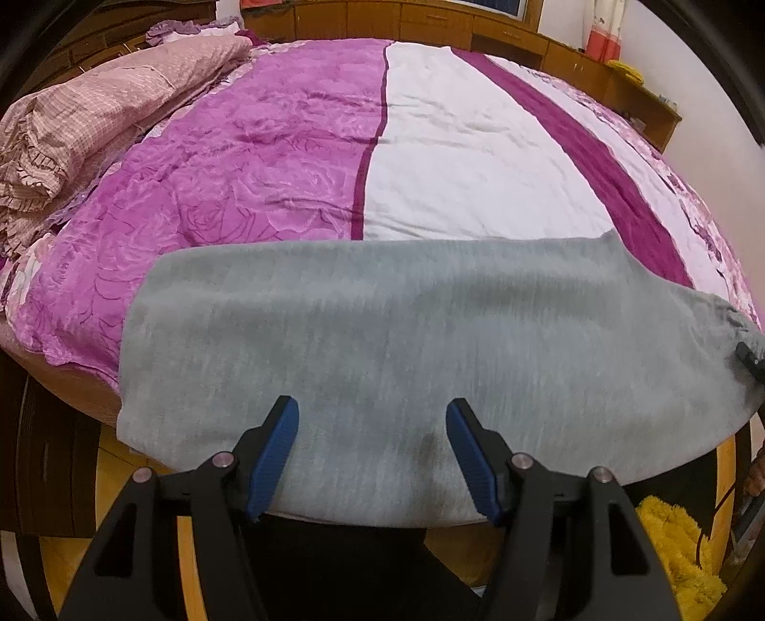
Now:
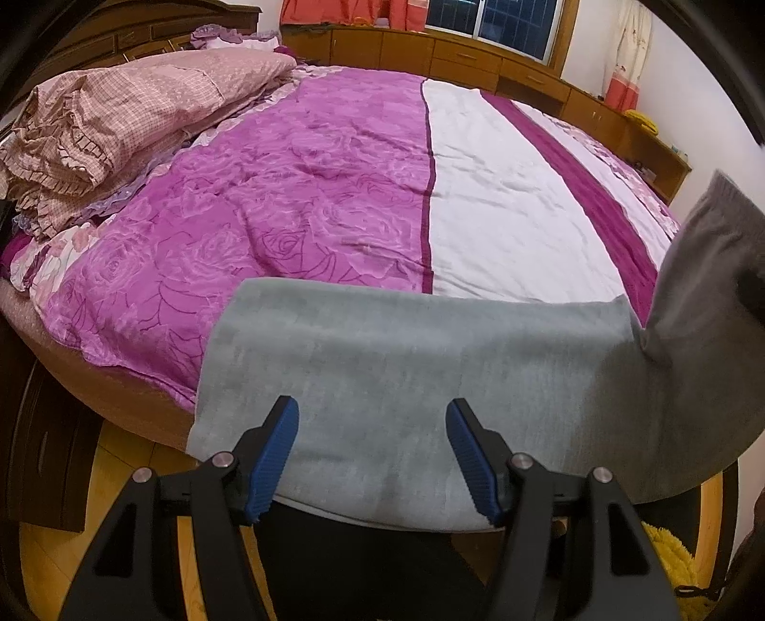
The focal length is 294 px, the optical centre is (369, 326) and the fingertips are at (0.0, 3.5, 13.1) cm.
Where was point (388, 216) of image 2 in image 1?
[322, 168]
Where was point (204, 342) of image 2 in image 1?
[124, 325]
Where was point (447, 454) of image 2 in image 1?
[379, 433]
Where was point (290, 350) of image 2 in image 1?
[191, 321]
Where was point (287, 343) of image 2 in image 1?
[188, 314]
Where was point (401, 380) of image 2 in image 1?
[308, 343]
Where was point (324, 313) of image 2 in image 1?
[230, 277]
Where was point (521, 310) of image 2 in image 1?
[476, 249]
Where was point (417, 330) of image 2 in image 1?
[332, 283]
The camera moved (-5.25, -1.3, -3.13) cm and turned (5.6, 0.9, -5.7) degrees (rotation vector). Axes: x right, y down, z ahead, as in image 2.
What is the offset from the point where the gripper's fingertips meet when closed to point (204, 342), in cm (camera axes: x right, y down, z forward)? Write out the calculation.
Match in image 1: (124, 325)
Lens distortion: too large to triangulate
Estimated depth ≈ 17.2 cm
Right of the camera ≈ -10.9 cm
Down from the camera ≈ 1.1 cm
Offset = (right, down, depth) - fingertips = (-10.9, 1.1, 17.2) - (0.0, 3.5, 13.1) = (-10.9, -2.4, 4.1) cm
Between the fingers? no
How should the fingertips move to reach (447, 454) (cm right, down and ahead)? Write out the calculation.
Match in image 1: (379, 433)
Lens distortion: too large to triangulate
Estimated depth ≈ 15.8 cm
Right of the camera ≈ 4.6 cm
Down from the camera ≈ 7.6 cm
Offset = (right, down, depth) - fingertips = (4.6, 7.6, 15.8) - (0.0, 3.5, 13.1) = (4.6, 4.1, 2.7) cm
Between the fingers? no
